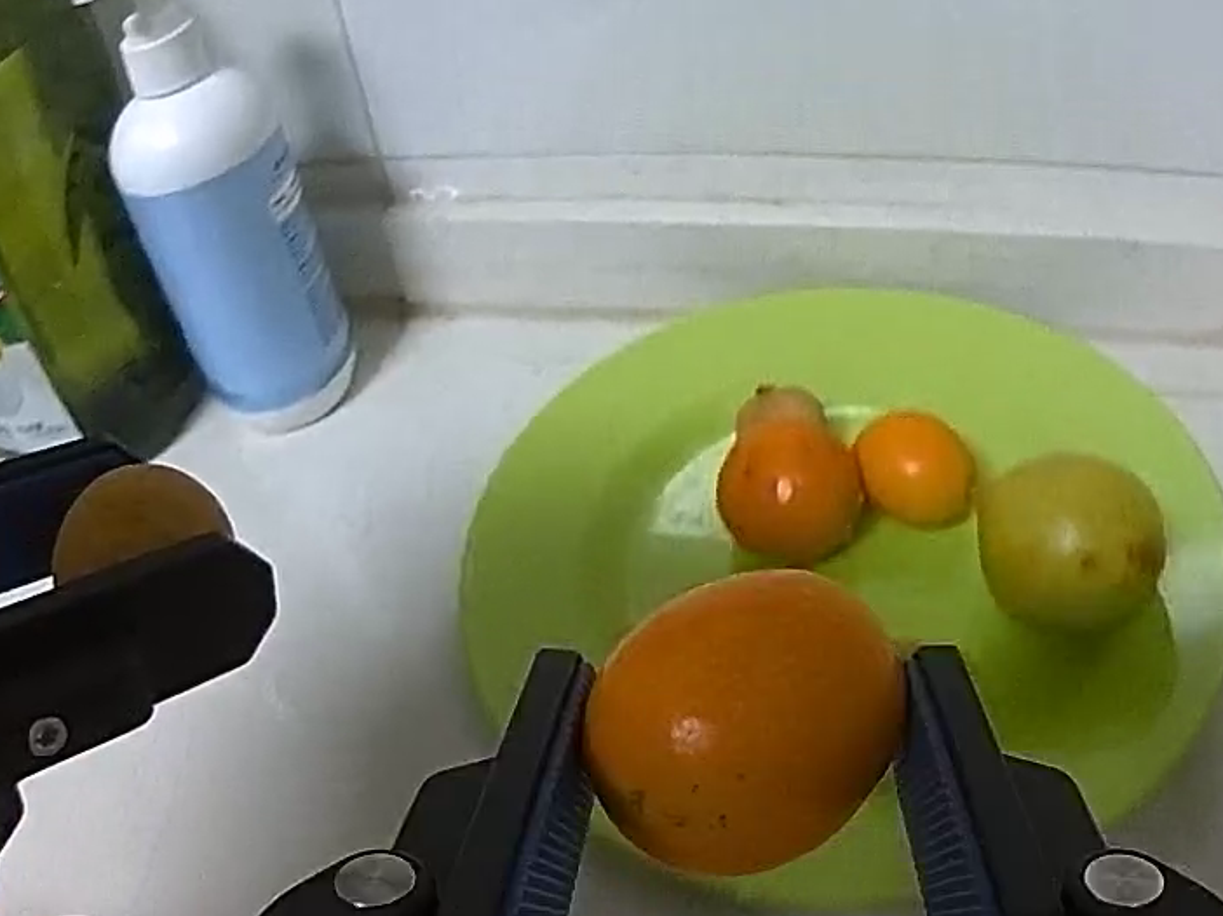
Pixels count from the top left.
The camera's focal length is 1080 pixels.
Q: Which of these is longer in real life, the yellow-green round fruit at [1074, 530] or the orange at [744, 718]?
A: The yellow-green round fruit.
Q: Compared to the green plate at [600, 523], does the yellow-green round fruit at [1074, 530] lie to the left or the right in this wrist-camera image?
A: Right.
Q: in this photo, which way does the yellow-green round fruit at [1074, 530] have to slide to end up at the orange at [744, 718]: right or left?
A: Left.
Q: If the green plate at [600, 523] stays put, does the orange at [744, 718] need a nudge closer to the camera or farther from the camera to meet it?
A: Farther.
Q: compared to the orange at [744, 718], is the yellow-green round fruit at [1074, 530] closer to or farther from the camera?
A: Farther.
